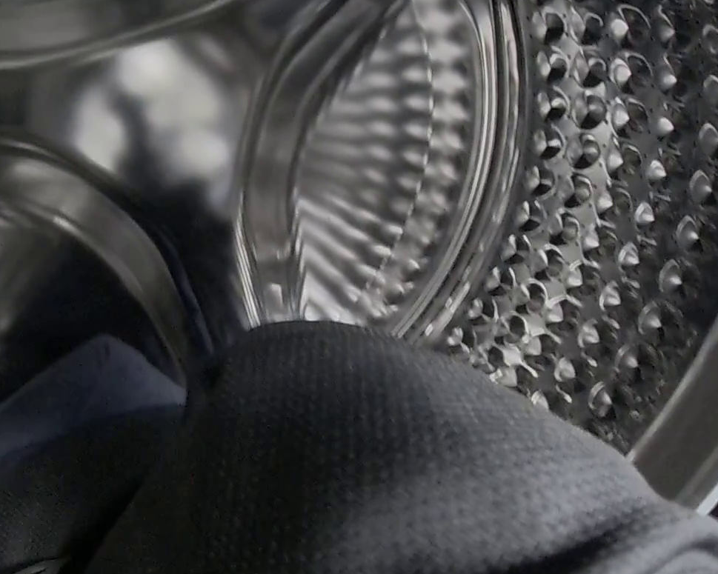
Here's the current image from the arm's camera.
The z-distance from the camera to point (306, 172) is 21.0 cm.
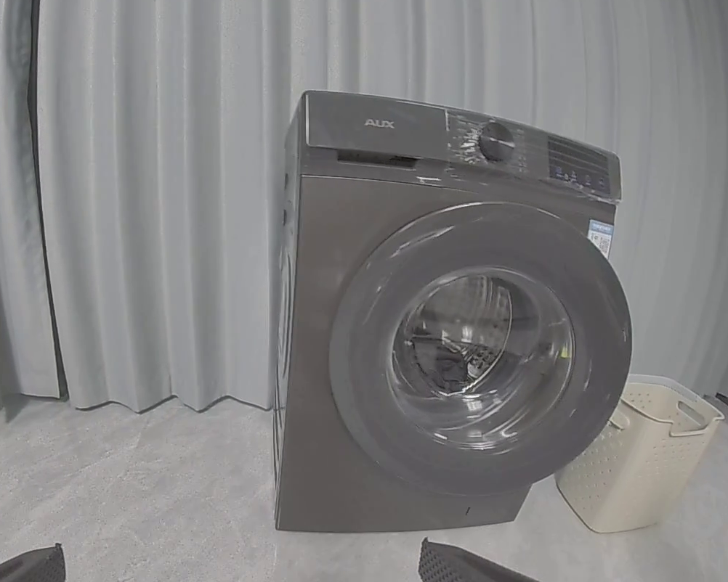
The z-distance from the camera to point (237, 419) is 111.4 cm.
